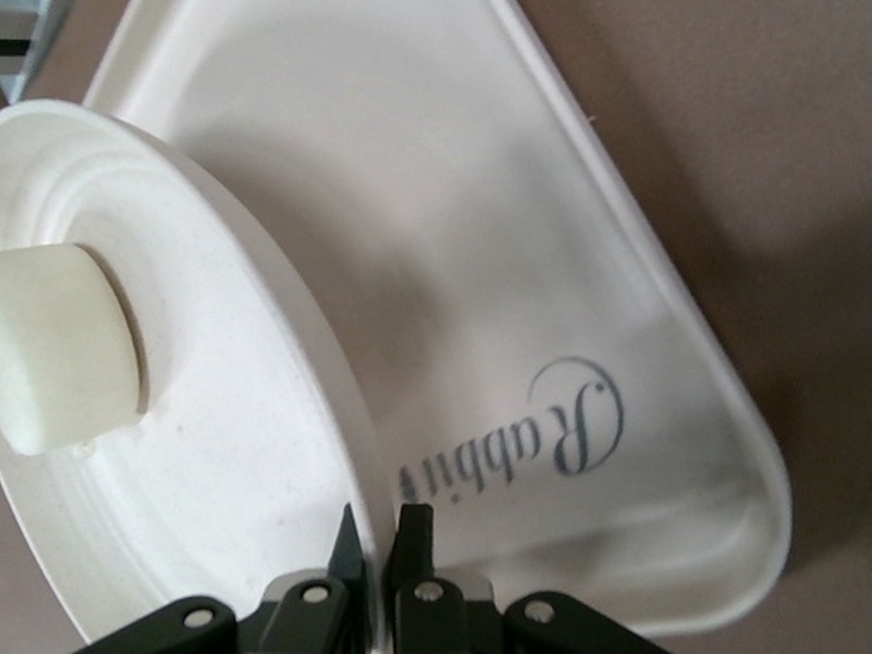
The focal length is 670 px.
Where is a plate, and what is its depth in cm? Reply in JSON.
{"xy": [222, 450], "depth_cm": 21.4}
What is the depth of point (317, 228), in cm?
20.5
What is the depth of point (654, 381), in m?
0.149
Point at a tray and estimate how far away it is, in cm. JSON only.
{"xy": [566, 279], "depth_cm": 15.6}
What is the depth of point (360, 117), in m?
0.183
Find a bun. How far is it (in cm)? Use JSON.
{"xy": [47, 345], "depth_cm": 20.6}
